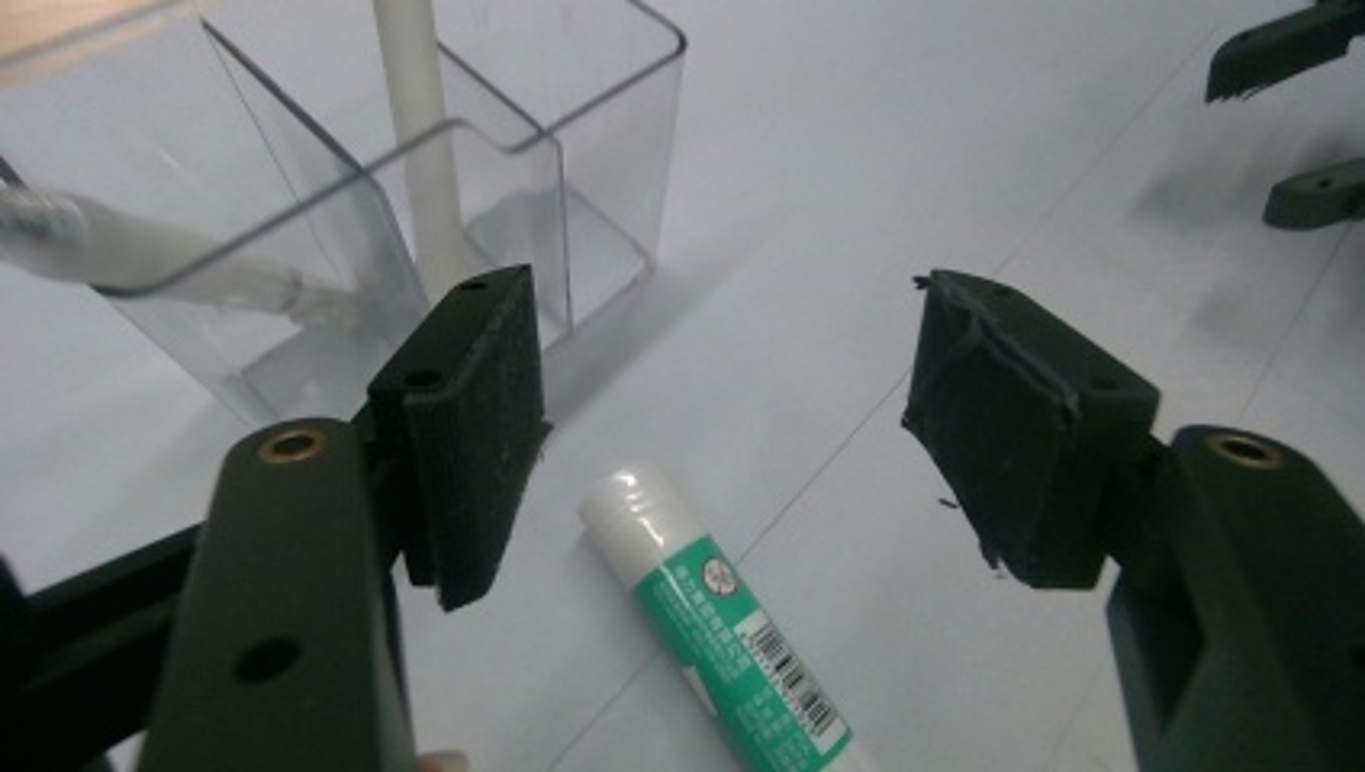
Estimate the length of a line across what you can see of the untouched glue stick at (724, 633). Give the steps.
True span ≈ 2.3 cm
Edges: (679, 664), (762, 609)
Apparent span = √((762 - 679)² + (664 - 609)²) = 100 px
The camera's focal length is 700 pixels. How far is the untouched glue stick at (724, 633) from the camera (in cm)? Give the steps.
Distance = focal length × true span / apparent span = 700 × 2.3 / 100 = 16.1 cm
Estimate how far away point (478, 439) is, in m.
0.09
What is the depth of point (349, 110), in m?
0.26
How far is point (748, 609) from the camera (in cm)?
16.6
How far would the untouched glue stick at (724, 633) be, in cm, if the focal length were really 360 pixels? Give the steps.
Distance = focal length × true span / apparent span = 360 × 2.3 / 100 = 8.3 cm
